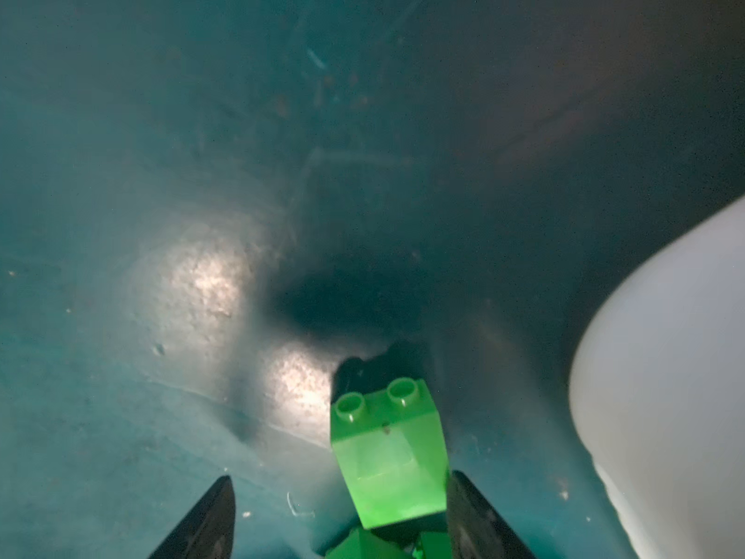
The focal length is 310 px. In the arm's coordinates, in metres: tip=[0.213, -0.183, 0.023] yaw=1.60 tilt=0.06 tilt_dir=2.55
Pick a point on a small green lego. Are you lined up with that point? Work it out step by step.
Small green lego: pixel (387, 459)
Where the gripper would land: (336, 486)
Gap right in the picture ≈ 0.015 m
Gap up in the picture ≈ 0.010 m
Picture right, in the arm's axes = (cos(yaw), sin(yaw)) = (cos(1.60), sin(1.60)) = (-0.029, 1.000)
Picture up, in the arm's axes = (-sin(yaw), cos(yaw)) = (-1.000, -0.029)
Move = gap right × picture right + gap up × picture up = 0.015 × (-0.029, 1.000) + 0.010 × (-1.000, -0.029) = (-0.010, 0.015) m
Goal = tip + move = (0.213, -0.183) + (-0.010, 0.015) = (0.203, -0.168) m
Distance to move = √((-0.010)² + 0.015²) = 0.018 m
Lined up (within 0.02 m)? 0.018 < 0.02, so yes
